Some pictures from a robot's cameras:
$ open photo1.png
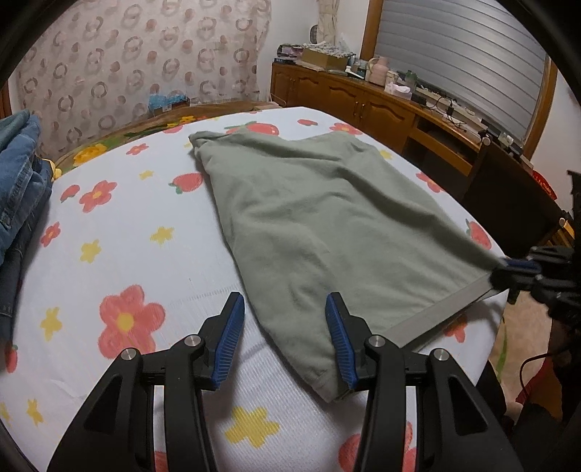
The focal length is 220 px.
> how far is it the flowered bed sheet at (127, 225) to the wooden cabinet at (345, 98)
I'd say 1539 mm.
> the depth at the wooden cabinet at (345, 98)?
Estimated at 1232 mm.
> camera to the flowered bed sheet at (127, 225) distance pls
About 157 mm from the camera.
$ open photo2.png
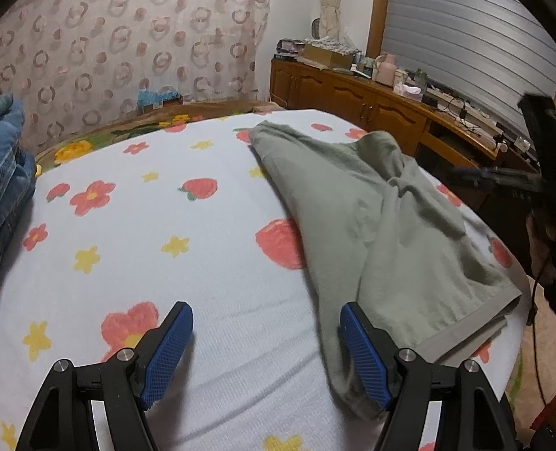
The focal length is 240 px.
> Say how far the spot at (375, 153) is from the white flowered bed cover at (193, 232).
roughly 201 mm
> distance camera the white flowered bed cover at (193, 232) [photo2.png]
The white flowered bed cover at (193, 232) sits about 168 mm away.
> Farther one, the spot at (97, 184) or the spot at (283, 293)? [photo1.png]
The spot at (97, 184).
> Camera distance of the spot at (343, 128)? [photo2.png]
Maybe 370 mm.
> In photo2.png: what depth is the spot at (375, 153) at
Somewhere near 244 mm.
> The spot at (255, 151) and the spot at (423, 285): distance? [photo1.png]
approx 206 mm
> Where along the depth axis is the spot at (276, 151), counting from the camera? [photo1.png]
Depth: 227 mm.
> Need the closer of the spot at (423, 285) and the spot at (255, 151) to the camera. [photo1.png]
The spot at (423, 285) is closer to the camera.
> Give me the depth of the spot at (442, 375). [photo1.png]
That's 54 mm.
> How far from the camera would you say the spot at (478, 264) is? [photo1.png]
Estimated at 155 mm.
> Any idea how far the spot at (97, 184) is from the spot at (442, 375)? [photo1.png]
Close to 326 mm.
